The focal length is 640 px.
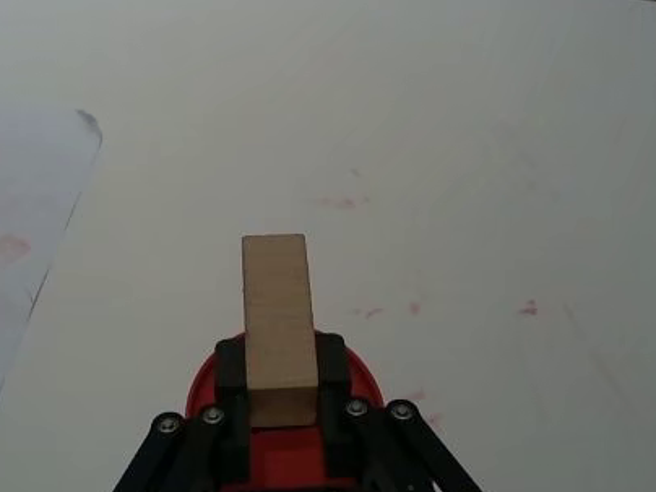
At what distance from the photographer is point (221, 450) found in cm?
14.7

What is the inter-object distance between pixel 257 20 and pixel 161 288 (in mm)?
156

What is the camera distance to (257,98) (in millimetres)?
290

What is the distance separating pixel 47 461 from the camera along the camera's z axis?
0.649 ft

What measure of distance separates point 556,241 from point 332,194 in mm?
90

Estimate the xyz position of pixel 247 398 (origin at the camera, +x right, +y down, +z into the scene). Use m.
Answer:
(-0.020, 0.037, 0.158)

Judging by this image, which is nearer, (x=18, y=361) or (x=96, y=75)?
(x=18, y=361)

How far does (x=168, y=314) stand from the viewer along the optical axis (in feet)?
0.755

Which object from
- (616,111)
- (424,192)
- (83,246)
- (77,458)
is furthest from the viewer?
(616,111)

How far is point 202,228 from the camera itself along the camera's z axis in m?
0.252

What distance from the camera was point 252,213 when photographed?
257mm

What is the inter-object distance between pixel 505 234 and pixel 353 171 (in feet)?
0.217

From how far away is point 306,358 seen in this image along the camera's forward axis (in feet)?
0.527

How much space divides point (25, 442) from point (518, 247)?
0.191 meters

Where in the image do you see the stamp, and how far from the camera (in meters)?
[280,325], 0.164 meters

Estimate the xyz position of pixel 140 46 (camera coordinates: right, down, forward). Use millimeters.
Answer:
(-92, -98, 301)

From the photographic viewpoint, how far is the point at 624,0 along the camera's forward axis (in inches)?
13.37

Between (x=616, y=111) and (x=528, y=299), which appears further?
(x=616, y=111)
